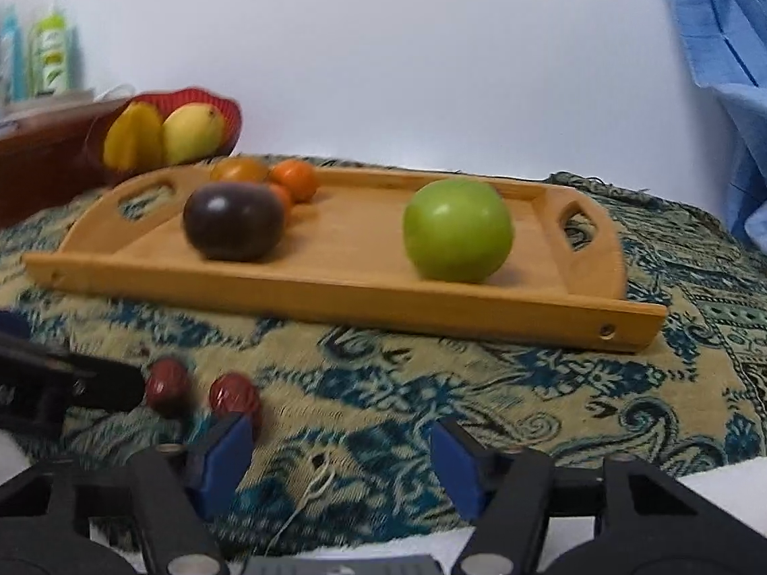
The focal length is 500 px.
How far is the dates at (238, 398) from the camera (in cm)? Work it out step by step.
Real span ≈ 2.3 cm
Edges: (211, 384), (262, 412)
Span in pixels = √((262 − 211)² + (412 − 384)²) = 58 px
Distance from the camera = focal length × real span / span in pixels = 500 × 2.3 / 58 = 19.8 cm
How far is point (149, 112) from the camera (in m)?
0.534
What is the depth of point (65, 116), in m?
0.613
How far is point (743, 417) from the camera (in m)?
0.177
